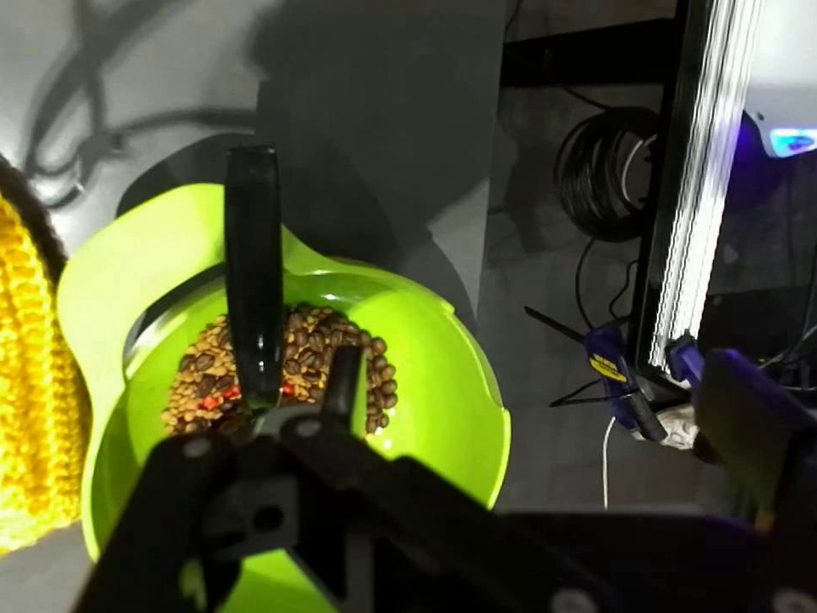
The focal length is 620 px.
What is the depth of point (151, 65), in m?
0.29
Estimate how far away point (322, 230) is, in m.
0.34
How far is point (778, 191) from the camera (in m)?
0.56
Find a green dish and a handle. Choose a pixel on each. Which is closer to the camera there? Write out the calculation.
Green dish: pixel (160, 245), depth ≈ 23.1 cm
Handle: pixel (251, 188), depth ≈ 20.7 cm
Compare the depths: 20.7 < 23.1
Closer: handle
